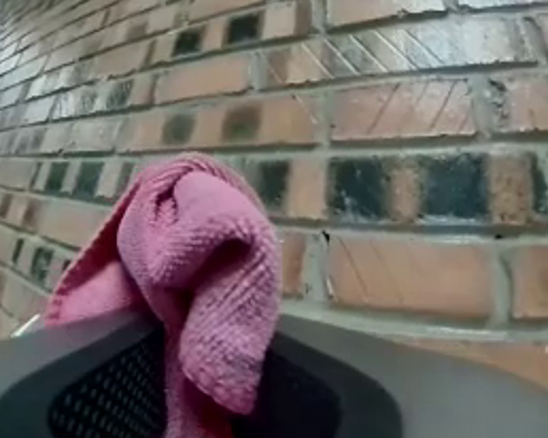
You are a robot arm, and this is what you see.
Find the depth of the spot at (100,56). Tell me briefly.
40.7 centimetres from the camera.
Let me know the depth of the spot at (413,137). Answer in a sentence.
The depth is 23.4 centimetres.
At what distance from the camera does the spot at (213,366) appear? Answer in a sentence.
I'd say 8.5 centimetres.
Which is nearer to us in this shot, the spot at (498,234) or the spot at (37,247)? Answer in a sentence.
The nearer one is the spot at (498,234).
